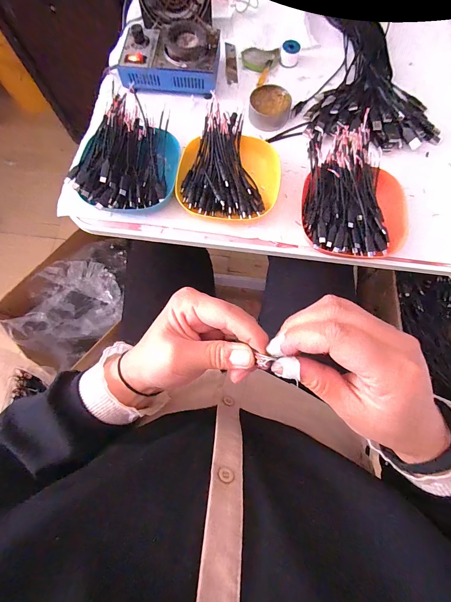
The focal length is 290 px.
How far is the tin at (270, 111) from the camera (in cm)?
45.5
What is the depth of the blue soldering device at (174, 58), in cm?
45.6
